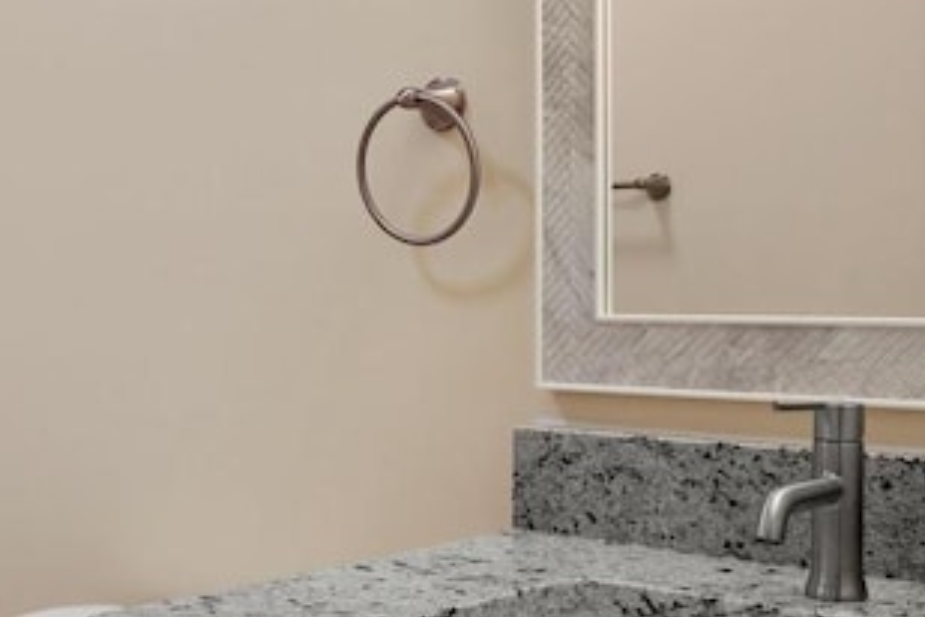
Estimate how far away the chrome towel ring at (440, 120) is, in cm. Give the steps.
Opposite edges: (422, 82), (422, 252)
Actual size ≈ 18.9 cm
Size in the image = 252 − 82 = 170 px
Focal length ≈ 1460 px
Depth = focal length × actual size / size in the image = 1460 × 18.9 / 170 = 162.3 cm
